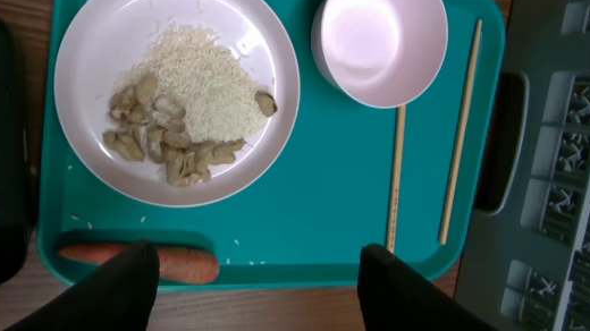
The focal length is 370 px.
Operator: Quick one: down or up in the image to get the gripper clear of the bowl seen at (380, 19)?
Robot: down
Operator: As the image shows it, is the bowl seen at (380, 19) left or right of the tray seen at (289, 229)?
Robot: right
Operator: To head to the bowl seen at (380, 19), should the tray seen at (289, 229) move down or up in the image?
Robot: up
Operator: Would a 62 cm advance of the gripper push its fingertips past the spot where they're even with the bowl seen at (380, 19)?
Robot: yes
